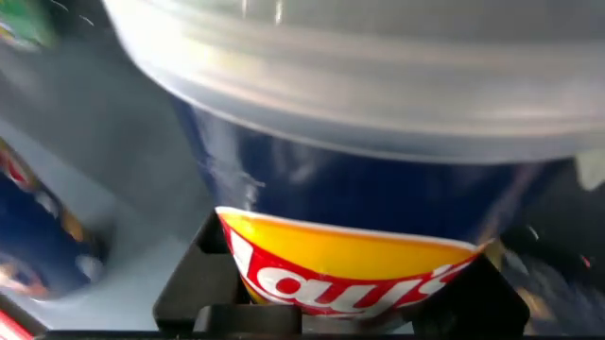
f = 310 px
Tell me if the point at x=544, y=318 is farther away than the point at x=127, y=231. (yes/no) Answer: no
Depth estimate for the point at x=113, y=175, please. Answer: I'd estimate 37.0cm.
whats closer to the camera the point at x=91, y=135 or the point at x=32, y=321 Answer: The point at x=32, y=321.
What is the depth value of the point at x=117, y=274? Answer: I'd estimate 29.7cm.
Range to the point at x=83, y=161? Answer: The camera is 38.1cm from the point at x=83, y=161.
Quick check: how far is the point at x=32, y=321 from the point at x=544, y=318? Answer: Around 43.9cm.
